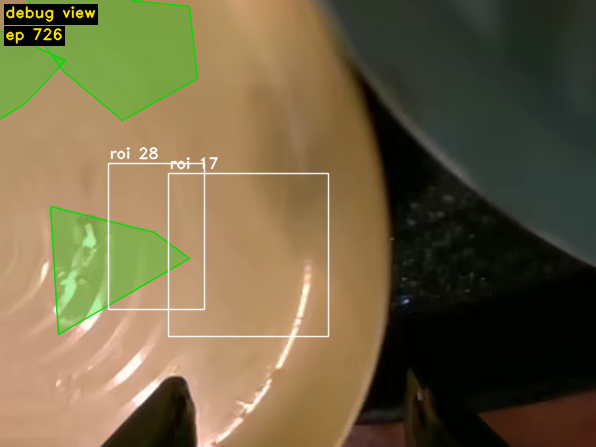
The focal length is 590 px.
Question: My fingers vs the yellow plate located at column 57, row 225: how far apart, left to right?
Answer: 2.0 inches to the left.

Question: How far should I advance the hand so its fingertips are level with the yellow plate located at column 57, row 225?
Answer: About 1.7 inches.

